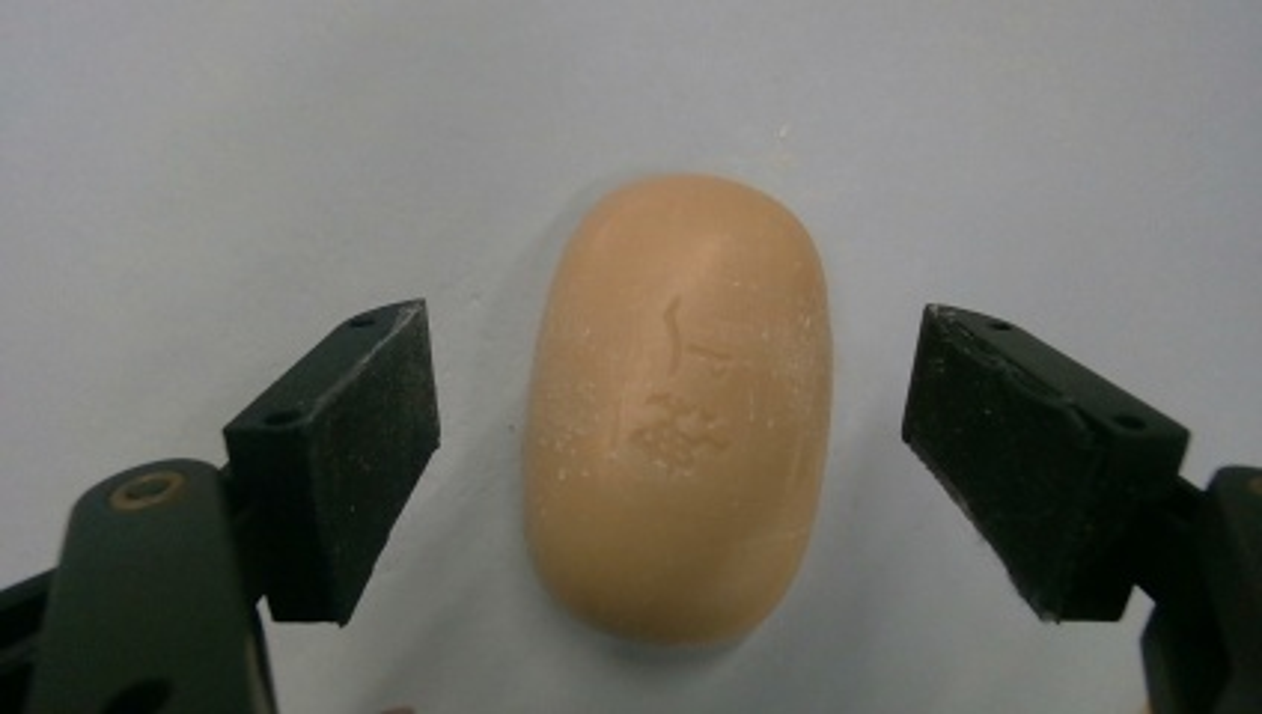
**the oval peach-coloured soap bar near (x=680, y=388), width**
approximately 5.8 centimetres

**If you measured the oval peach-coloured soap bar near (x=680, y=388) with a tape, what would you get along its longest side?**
approximately 9.2 centimetres

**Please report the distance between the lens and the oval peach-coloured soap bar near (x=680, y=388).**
approximately 11.6 centimetres

